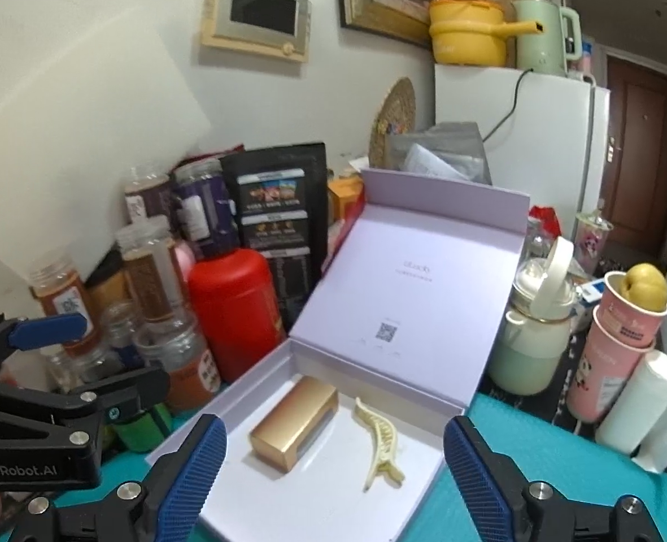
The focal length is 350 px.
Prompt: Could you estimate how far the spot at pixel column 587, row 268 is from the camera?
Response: 62.6 centimetres

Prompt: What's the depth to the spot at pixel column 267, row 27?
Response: 50.4 centimetres

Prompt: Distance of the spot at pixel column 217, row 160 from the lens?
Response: 40.5 centimetres

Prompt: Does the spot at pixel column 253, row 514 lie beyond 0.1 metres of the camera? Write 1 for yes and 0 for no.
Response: 1

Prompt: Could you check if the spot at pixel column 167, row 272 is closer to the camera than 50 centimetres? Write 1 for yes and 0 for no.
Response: 1

